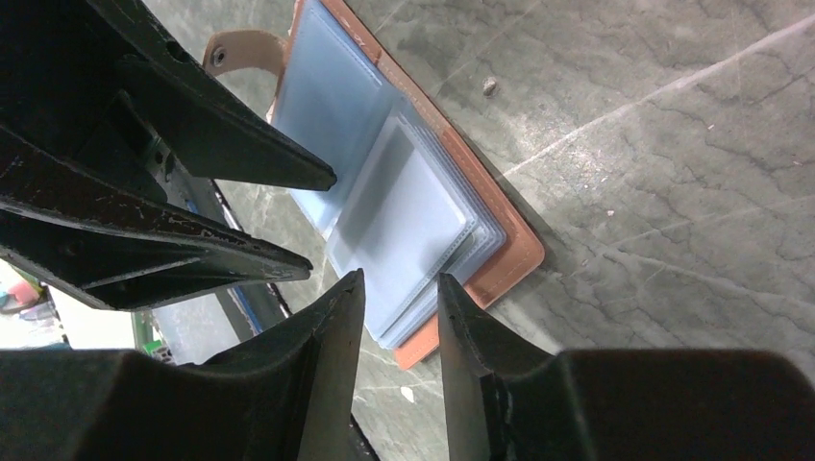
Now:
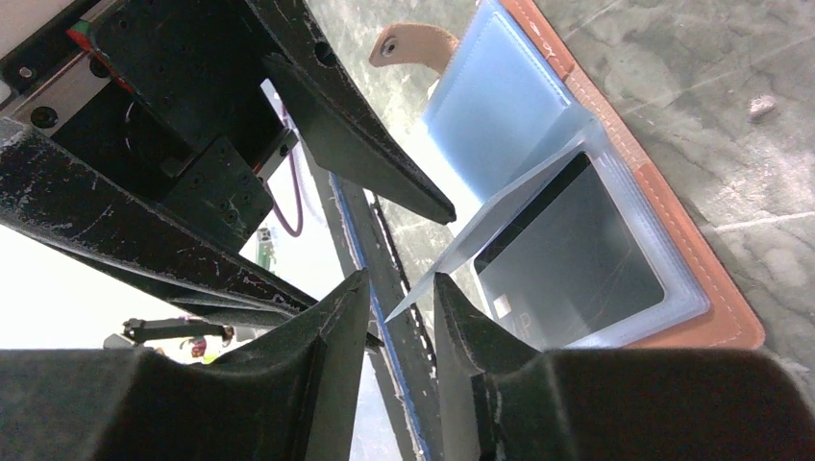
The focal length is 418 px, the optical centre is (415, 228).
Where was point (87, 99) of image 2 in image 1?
out of view
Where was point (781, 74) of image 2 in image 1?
[494, 60]
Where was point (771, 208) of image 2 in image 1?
[513, 159]
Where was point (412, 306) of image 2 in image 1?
hidden
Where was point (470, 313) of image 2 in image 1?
on the gripper
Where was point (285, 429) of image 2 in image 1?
on the gripper
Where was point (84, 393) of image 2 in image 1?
on the gripper
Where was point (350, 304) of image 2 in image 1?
on the gripper
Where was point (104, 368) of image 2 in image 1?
on the gripper
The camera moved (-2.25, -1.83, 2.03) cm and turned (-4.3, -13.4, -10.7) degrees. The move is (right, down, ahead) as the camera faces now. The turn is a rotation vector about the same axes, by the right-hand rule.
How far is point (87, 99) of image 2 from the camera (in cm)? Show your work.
Same point in image 1: out of view, so can't triangulate
Depth ~ 11.8 cm
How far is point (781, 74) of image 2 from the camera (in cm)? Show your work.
Same point in image 1: (494, 60)
Lens distortion: small
Corrected for the turn = (494, 60) rotated by (4.3, 13.4, 10.7) degrees = (644, 35)
Parallax in x = 644 - 781 = -137 px
Pixels from centre = 644 - 415 = 229 px
Depth = (focal length * move right - pixels from centre * move ahead) / parallax = (418 * (-2.25) - 229 * 2.03) / (-137) = (-940.5 - 464.87) / (-137) = -1405.37 / (-137) = 10.3 cm
